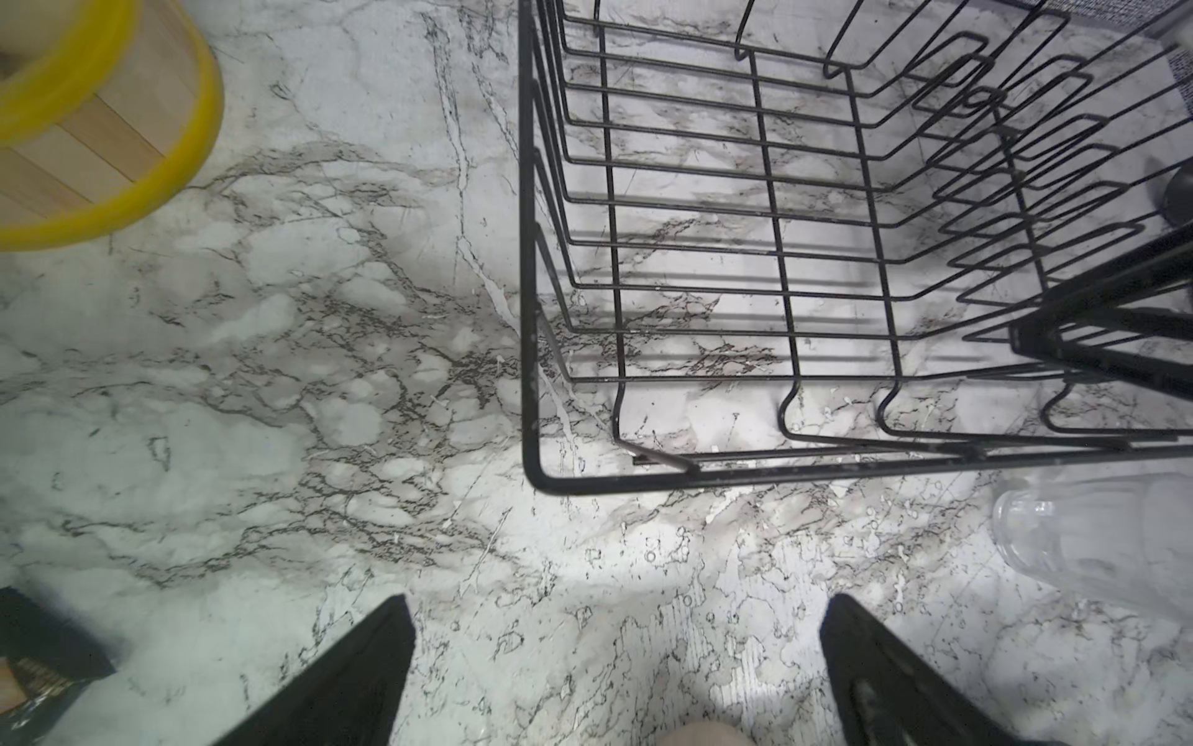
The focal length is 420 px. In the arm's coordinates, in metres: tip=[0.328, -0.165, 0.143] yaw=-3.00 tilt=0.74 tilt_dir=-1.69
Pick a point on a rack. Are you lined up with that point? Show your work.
Rack: pixel (801, 224)
Going straight down, the gripper lands at: (551, 545)
Offset right in the picture ≈ 0.169 m
Offset up in the picture ≈ 0.197 m
Picture right, in the arm's axes = (cos(yaw), sin(yaw)) = (cos(-3.00), sin(-3.00)) = (-0.990, -0.141)
Picture up, in the arm's axes = (-sin(yaw), cos(yaw)) = (0.141, -0.990)
Move = offset right * picture right + offset up * picture up = 0.169 * (-0.990, -0.141) + 0.197 * (0.141, -0.990) = (-0.140, -0.219) m
New position = tip + move = (0.328, -0.165) + (-0.140, -0.219) = (0.188, -0.384) m
Distance to move = sqrt((-0.140)^2 + (-0.219)^2) = 0.260 m
Lined up (within 0.02 m)? 0.260 >= 0.02, so no
